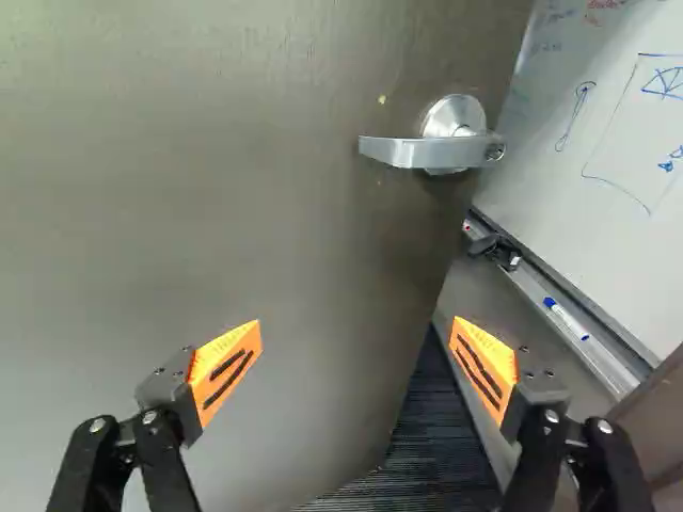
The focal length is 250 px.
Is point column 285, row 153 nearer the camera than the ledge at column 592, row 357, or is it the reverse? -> point column 285, row 153
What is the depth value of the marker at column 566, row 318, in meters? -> 0.543 m
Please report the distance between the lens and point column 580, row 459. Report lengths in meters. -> 0.102 m
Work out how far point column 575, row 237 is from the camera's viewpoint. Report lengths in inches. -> 22.3 in
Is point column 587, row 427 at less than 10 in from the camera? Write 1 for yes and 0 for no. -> 1
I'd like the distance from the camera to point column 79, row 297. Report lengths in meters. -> 0.227 m
